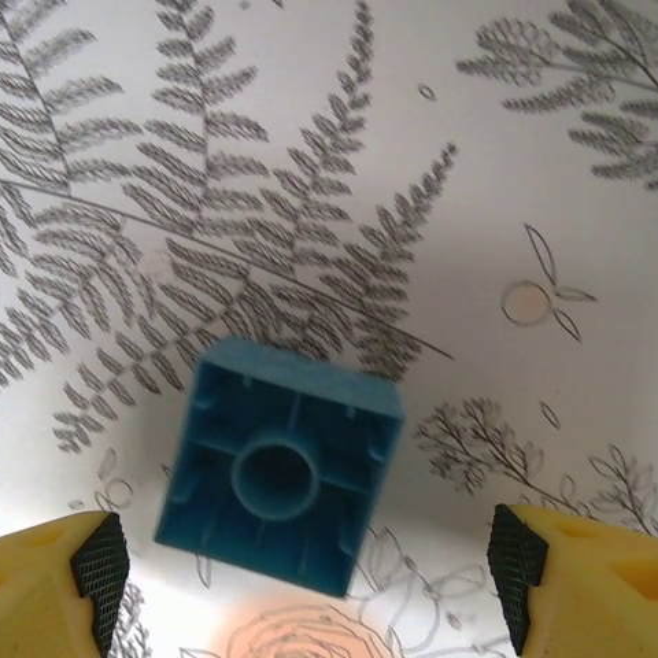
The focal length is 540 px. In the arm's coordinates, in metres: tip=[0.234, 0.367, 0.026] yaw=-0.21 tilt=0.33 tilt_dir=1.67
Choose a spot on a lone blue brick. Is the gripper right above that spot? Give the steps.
Lone blue brick: pixel (281, 470)
Where the gripper would land: (308, 532)
Error right in the picture ≈ -0.004 m
Error up in the picture ≈ 0.013 m
Picture right, in the arm's axes = (cos(yaw), sin(yaw)) = (cos(-0.21), sin(-0.21)) = (0.978, -0.208)
Picture up, in the arm's axes = (-sin(yaw), cos(yaw)) = (0.208, 0.978)
Move = error right × picture right + error up × picture up = -0.004 × (0.978, -0.208) + 0.013 × (0.208, 0.978) = (-0.001, 0.014) m
New position = tip + move = (0.234, 0.367) + (-0.001, 0.014) = (0.233, 0.381) m
Distance to move = √((-0.001)² + 0.014²) = 0.014 m
Lined up (within 0.02 m)? 0.014 < 0.02, so yes
